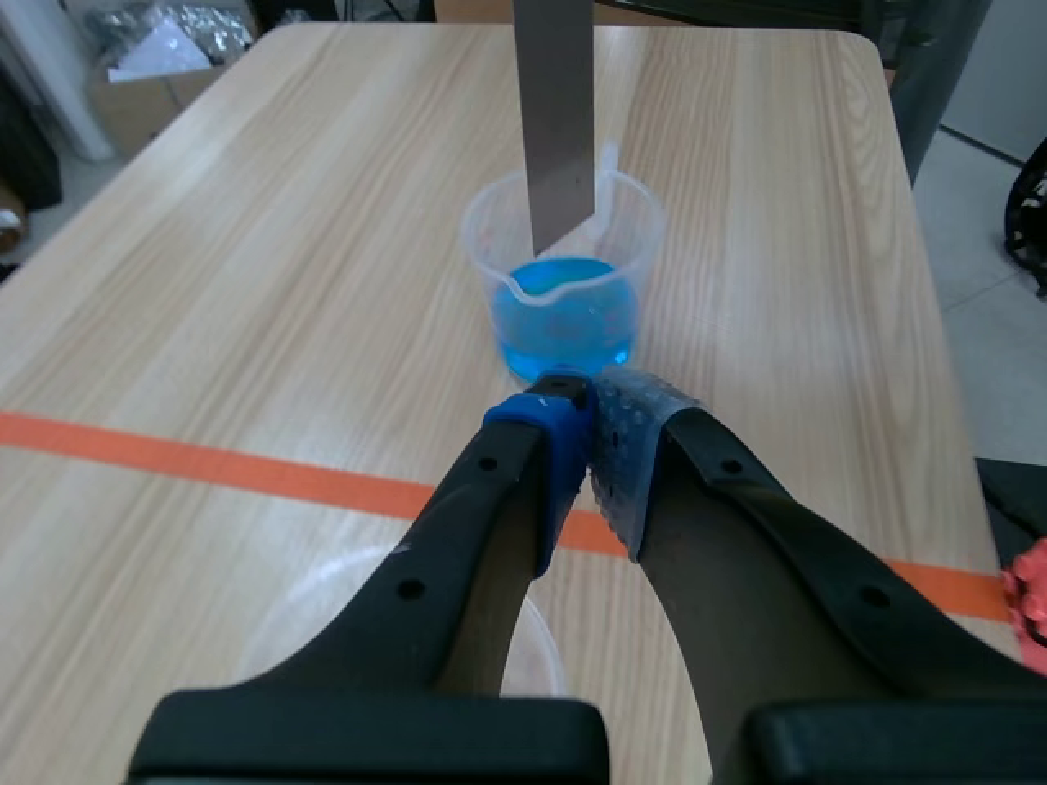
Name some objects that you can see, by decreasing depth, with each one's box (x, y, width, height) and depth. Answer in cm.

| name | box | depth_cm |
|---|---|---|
| cardboard box | [87, 67, 140, 92] | 189.2 |
| clear plastic bowl | [461, 170, 205, 211] | 29.2 |
| clear plastic bowl | [236, 546, 330, 151] | 25.9 |
| metal blade | [514, 0, 80, 255] | 22.5 |

